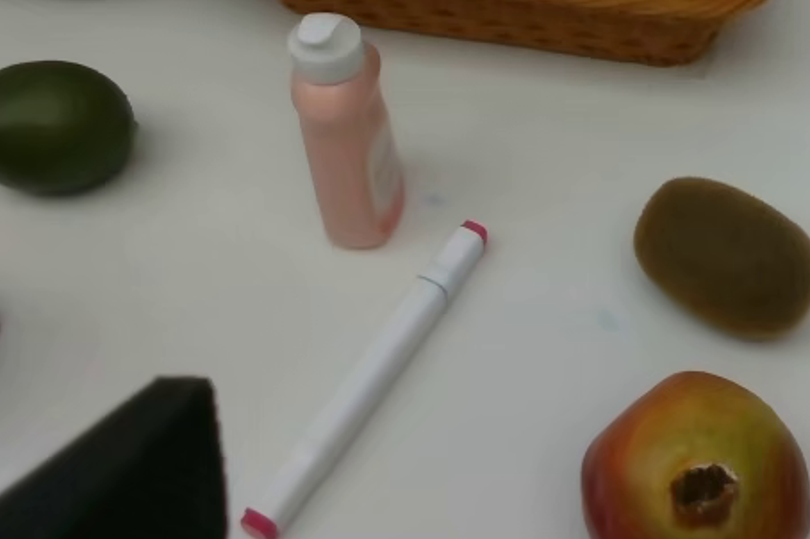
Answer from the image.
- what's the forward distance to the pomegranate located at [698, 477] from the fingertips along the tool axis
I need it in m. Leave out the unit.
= 0.165
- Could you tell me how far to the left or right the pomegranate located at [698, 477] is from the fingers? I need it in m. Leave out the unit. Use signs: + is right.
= +0.038
